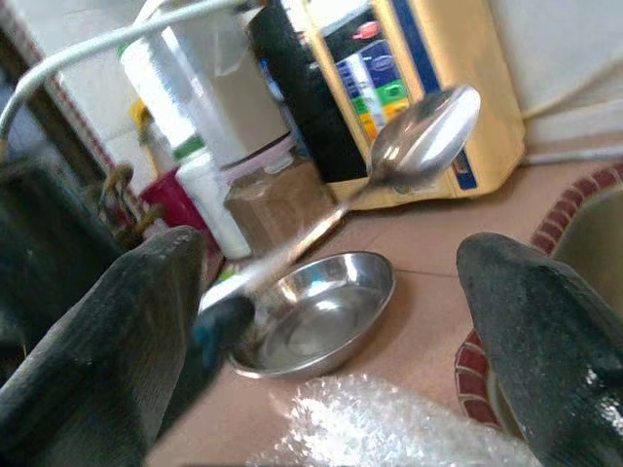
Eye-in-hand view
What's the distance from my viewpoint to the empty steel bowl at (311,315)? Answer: Approx. 14.8 inches.
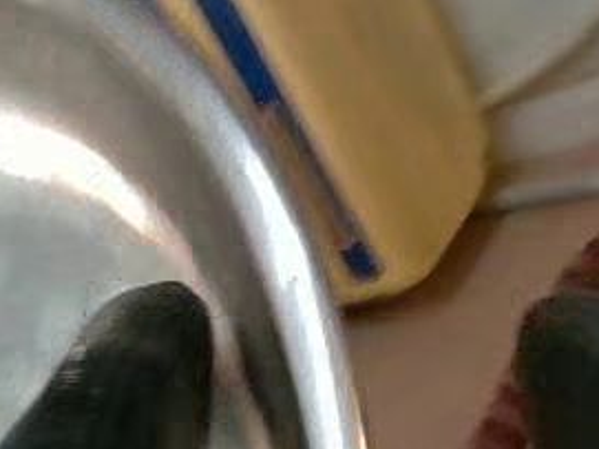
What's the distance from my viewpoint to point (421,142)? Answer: Approx. 15.5 inches.
